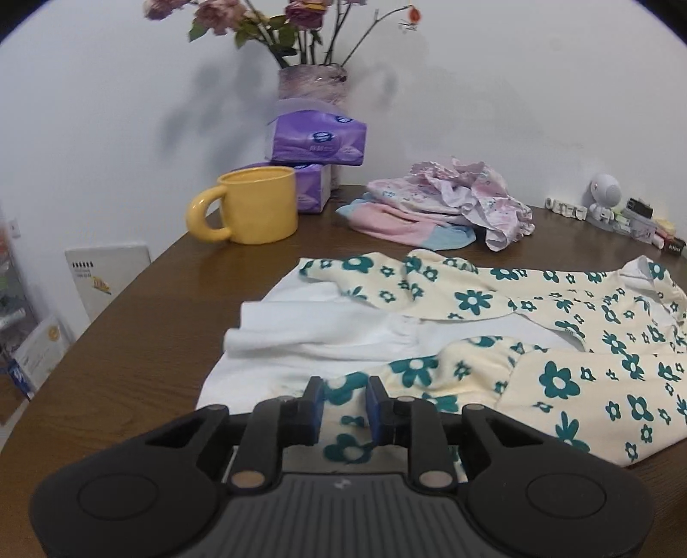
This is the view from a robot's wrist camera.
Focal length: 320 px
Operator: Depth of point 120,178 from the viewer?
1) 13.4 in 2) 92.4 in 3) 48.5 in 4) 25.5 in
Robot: 4)
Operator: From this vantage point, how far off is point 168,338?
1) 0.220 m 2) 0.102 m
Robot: 1)
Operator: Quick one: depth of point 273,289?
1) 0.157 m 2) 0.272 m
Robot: 2)
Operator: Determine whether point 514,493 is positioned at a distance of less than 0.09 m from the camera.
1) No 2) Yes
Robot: 2)
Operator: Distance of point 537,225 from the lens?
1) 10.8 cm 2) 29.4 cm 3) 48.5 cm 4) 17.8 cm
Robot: 3)
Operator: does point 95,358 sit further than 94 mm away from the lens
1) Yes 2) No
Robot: 1)
